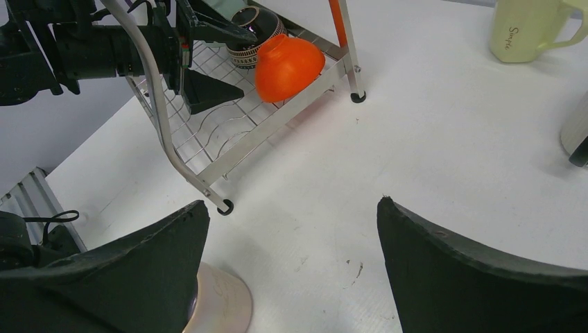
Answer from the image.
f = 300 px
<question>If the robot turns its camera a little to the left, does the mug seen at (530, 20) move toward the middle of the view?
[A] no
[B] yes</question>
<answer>[A] no</answer>
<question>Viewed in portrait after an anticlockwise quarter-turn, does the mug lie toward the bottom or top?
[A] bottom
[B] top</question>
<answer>[B] top</answer>
